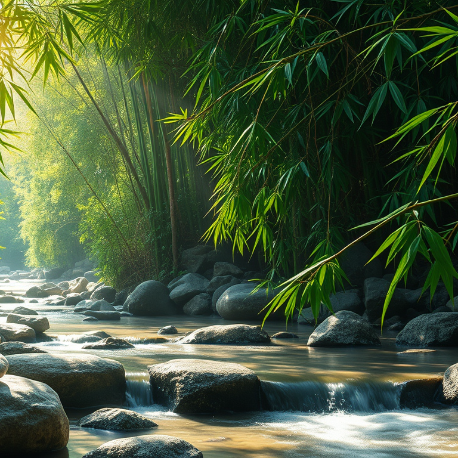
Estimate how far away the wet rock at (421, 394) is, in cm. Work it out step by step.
Endpoints: (400, 407), (441, 377)
Actual size: about 34.5 cm
Apparent size = sqrt((441 - 400)^2 + (407 - 377)^2) = 51 px
Focal length: about 540 px
Distance = focal length * actual size / apparent size = 540 * 34.5 / 51 = 365.3 cm
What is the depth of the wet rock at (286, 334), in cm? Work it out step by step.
Endpoints: (270, 337), (298, 336)
Actual size: about 31.1 cm
Apparent size = sqrt((298 - 270)^2 + (337 - 336)^2) = 28 px
Distance = focal length * actual size / apparent size = 540 * 31.1 / 28 = 599.8 cm
